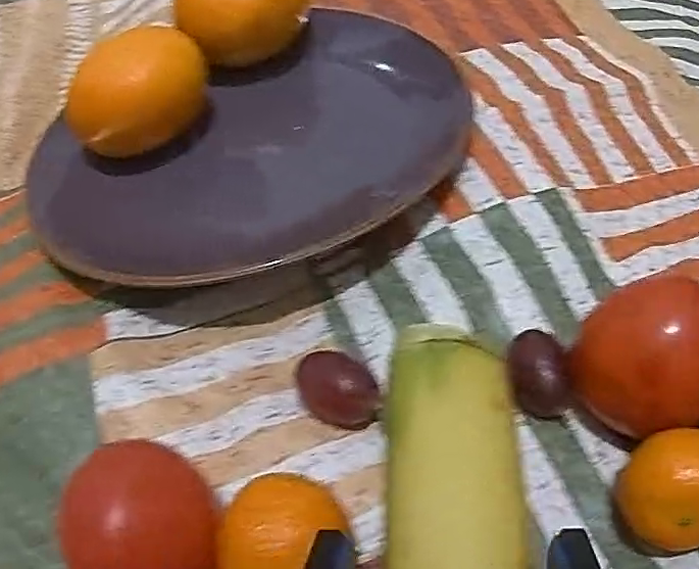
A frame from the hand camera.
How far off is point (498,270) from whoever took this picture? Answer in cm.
21.4 centimetres
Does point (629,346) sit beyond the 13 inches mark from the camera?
nope
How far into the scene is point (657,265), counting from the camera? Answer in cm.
21.9 centimetres
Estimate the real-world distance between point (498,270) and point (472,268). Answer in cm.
0.9 centimetres
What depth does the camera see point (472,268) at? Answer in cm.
21.6 centimetres
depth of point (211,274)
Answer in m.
0.197 metres
